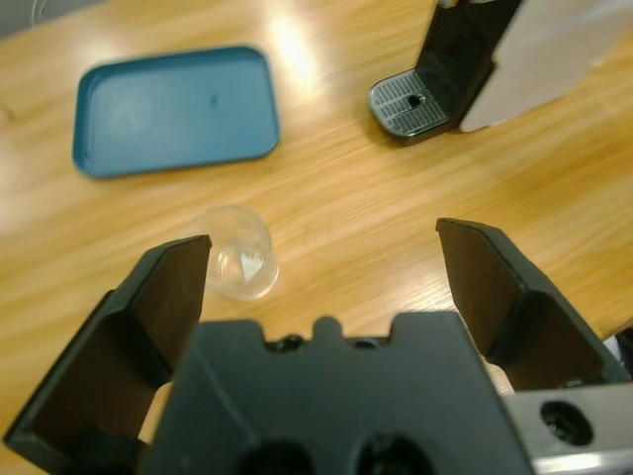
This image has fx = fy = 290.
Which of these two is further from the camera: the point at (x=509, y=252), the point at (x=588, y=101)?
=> The point at (x=588, y=101).
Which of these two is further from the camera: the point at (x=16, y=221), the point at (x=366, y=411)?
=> The point at (x=16, y=221).
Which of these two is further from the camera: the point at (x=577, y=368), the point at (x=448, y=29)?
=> The point at (x=448, y=29).
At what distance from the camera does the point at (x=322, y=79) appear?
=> About 38.3cm.
